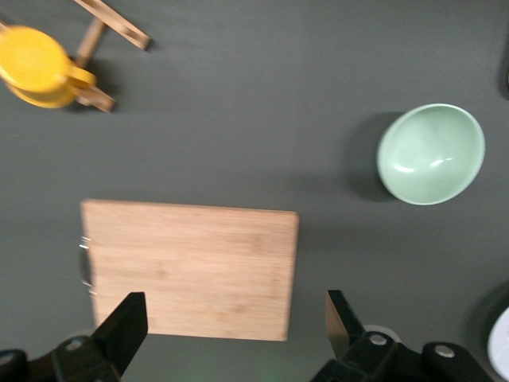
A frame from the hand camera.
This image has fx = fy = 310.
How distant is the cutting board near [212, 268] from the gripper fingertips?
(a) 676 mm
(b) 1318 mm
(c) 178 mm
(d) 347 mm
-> d
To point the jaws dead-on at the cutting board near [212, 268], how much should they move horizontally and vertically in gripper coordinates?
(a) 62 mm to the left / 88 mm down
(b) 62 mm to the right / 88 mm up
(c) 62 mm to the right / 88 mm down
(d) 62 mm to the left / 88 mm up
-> a
